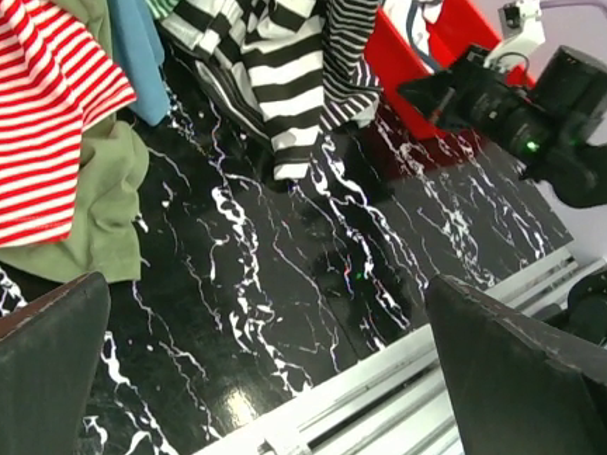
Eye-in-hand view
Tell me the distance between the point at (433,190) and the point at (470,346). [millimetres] approx. 611 millimetres
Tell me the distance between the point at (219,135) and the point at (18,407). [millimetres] approx. 478 millimetres
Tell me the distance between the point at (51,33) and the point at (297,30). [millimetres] approx. 257 millimetres
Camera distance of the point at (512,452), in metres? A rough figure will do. approx. 0.10 metres
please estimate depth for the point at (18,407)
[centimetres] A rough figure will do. approx. 9 centimetres
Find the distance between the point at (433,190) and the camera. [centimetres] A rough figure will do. approx. 71 centimetres
